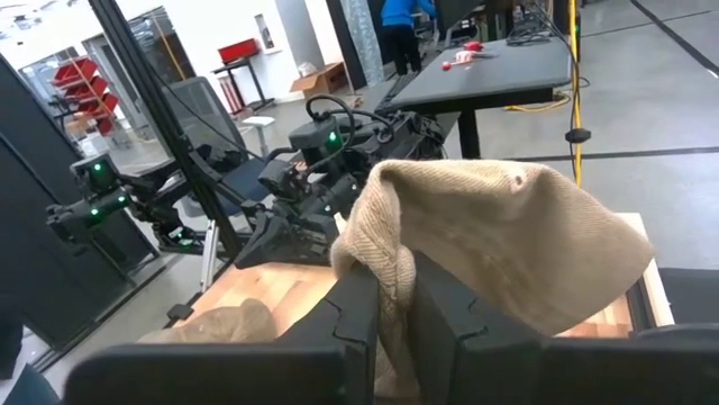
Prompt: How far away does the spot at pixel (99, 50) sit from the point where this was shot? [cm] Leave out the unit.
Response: 514.4

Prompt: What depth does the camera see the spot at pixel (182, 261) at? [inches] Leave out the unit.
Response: 103.7

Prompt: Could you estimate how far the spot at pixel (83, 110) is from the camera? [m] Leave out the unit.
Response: 5.412

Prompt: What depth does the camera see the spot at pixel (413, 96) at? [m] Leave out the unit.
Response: 1.034

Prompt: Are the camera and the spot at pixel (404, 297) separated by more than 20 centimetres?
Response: no

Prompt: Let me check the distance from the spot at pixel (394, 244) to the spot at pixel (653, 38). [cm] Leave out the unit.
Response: 536.7

